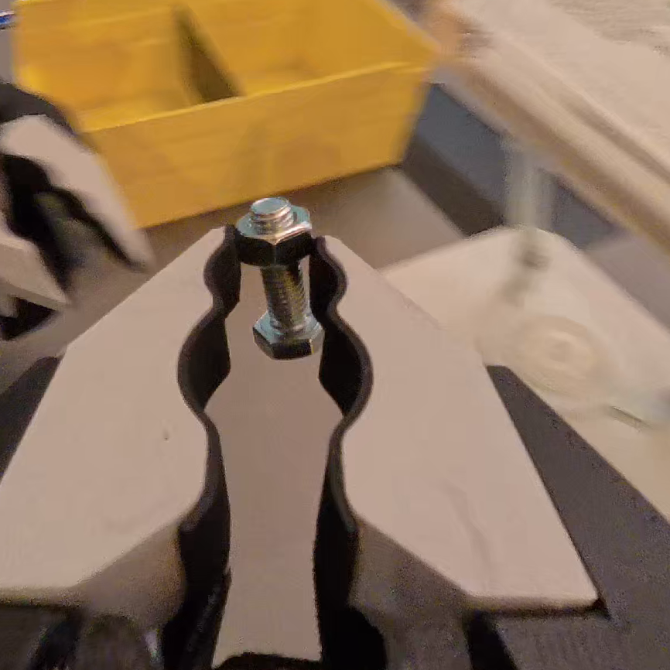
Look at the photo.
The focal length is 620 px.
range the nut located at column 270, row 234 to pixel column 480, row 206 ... 0.416 m.
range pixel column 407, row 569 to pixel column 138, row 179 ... 0.411 m.
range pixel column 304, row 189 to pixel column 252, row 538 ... 0.294 m.
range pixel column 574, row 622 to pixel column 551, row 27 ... 0.312 m.
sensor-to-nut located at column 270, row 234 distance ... 0.133 m.
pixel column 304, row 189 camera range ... 0.515 m.
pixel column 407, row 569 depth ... 0.069 m.
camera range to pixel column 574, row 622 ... 0.066 m.
